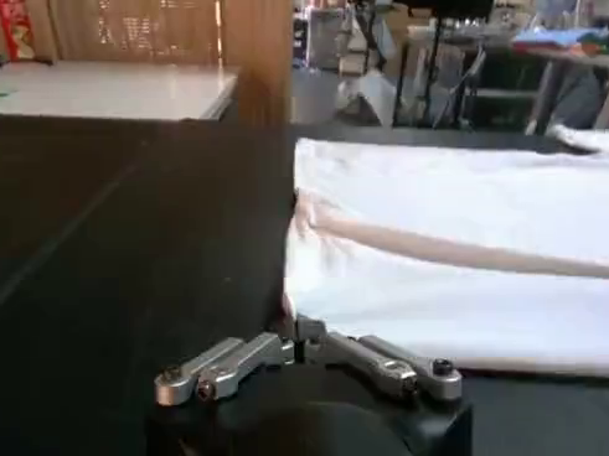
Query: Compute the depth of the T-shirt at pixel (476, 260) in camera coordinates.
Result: Approximately 31.1 centimeters.
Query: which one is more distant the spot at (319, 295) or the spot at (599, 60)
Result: That's the spot at (599, 60).
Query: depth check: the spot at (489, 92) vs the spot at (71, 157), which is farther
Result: I'd go with the spot at (489, 92).
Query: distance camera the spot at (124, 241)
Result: Approximately 31.5 centimeters.
